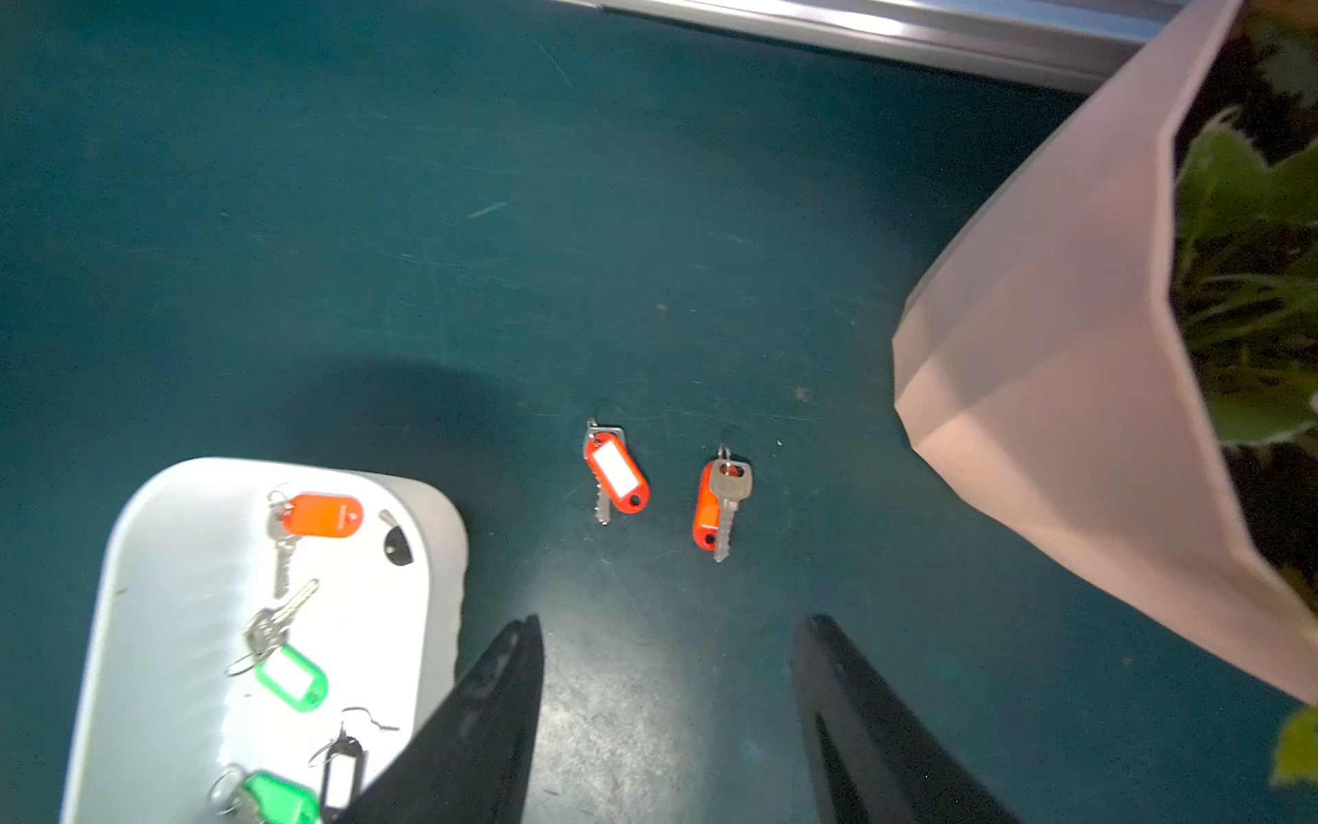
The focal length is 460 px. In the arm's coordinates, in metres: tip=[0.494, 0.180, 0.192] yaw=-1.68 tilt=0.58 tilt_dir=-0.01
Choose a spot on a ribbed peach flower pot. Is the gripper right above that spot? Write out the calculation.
Ribbed peach flower pot: pixel (1069, 371)
Spot straight below the gripper: (683, 531)
Offset right in the picture ≈ 0.102 m
Offset up in the picture ≈ 0.062 m
Picture right, in the arm's axes = (cos(yaw), sin(yaw)) = (cos(-1.68), sin(-1.68)) = (-0.109, -0.994)
Picture up, in the arm's axes = (-sin(yaw), cos(yaw)) = (0.994, -0.109)
Move = offset right × picture right + offset up × picture up = 0.102 × (-0.109, -0.994) + 0.062 × (0.994, -0.109) = (0.051, -0.108) m
Target = tip + move = (0.494, 0.180) + (0.051, -0.108) = (0.545, 0.072) m
Length of the move = √(0.051² + (-0.108)²) = 0.119 m
Lined up (within 0.02 m)? 0.119 ≥ 0.02, so no
